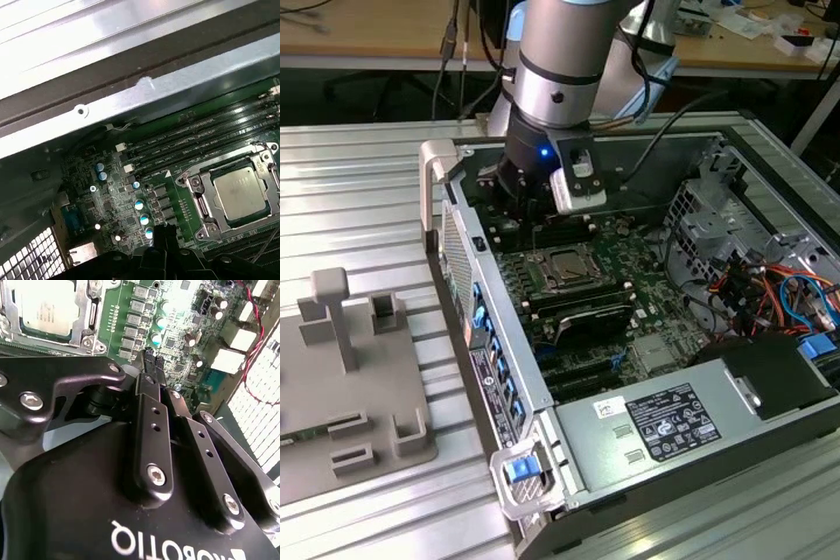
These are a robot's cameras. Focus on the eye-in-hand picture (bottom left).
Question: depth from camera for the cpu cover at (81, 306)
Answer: Its depth is about 17.8 centimeters.

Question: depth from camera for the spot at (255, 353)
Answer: Its depth is about 18.0 centimeters.

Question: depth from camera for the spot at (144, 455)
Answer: Its depth is about 7.5 centimeters.

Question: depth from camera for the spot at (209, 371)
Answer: Its depth is about 22.2 centimeters.

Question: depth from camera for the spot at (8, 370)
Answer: Its depth is about 7.8 centimeters.

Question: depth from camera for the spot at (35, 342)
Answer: Its depth is about 19.7 centimeters.

